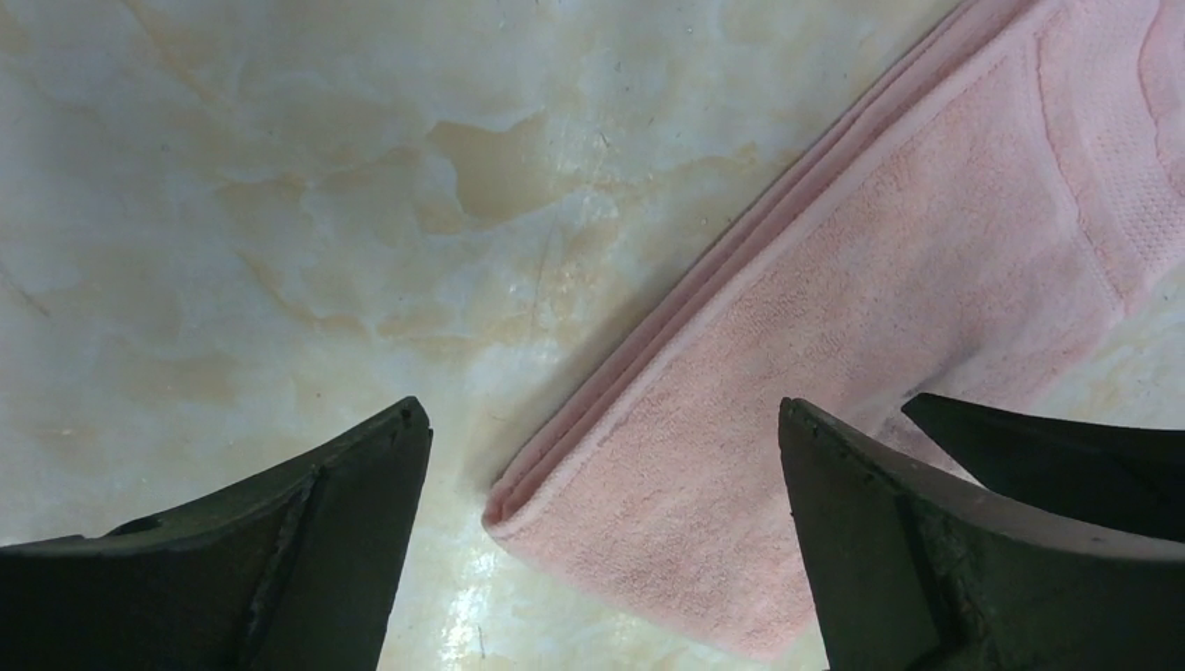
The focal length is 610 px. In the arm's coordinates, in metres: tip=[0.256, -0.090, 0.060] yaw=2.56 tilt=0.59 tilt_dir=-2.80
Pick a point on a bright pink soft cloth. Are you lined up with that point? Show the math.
Bright pink soft cloth: at (943, 255)
Spot straight below the gripper: (543, 337)
Gap right in the picture ≈ 0.164 m
Gap up in the picture ≈ 0.012 m
Picture right, in the arm's axes = (cos(yaw), sin(yaw)) = (cos(2.56), sin(2.56)) = (-0.836, 0.549)
Picture up, in the arm's axes = (-sin(yaw), cos(yaw)) = (-0.549, -0.836)
Move = gap right × picture right + gap up × picture up = 0.164 × (-0.836, 0.549) + 0.012 × (-0.549, -0.836) = (-0.144, 0.080) m
Target = tip + move = (0.256, -0.090) + (-0.144, 0.080) = (0.112, -0.010) m
Length of the move = √((-0.144)² + 0.080²) = 0.165 m
Lined up (within 0.02 m)? 0.165 ≥ 0.02, so no
